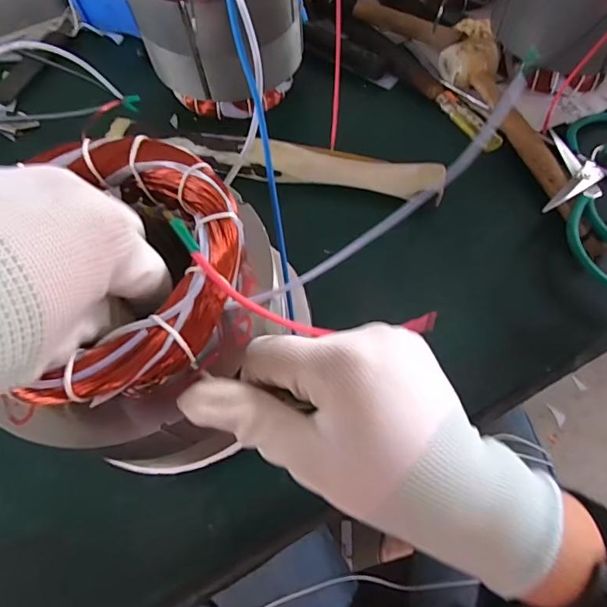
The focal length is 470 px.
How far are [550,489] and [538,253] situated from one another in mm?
272

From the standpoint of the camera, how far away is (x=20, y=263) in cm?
14.8

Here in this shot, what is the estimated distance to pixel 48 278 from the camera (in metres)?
0.154

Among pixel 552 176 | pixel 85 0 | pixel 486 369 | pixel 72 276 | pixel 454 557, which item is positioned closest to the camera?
pixel 72 276

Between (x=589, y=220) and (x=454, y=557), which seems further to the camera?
(x=589, y=220)

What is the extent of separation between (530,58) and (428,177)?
0.191m

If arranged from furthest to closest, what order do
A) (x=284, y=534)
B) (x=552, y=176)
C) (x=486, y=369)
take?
(x=552, y=176) > (x=486, y=369) > (x=284, y=534)

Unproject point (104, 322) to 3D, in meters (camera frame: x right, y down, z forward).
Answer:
(-0.083, 0.007, 0.206)

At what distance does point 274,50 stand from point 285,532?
1.371 ft

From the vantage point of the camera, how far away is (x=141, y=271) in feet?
0.628

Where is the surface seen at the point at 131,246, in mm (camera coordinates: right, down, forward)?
(-64, -23, 182)

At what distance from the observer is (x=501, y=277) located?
39.8 centimetres

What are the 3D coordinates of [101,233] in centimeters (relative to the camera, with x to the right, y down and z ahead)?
(-6.9, -2.5, 16.8)

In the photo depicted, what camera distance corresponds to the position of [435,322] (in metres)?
0.383

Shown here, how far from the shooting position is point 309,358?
0.201 m

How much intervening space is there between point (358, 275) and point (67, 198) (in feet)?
0.906

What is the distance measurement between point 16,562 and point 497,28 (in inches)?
24.91

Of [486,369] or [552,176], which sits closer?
[486,369]

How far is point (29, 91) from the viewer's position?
0.541 m

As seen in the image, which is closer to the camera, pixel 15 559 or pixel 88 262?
pixel 88 262

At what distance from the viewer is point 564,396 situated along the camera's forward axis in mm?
1139

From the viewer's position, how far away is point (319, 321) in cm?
39.7

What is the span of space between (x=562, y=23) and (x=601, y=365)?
98.9 cm
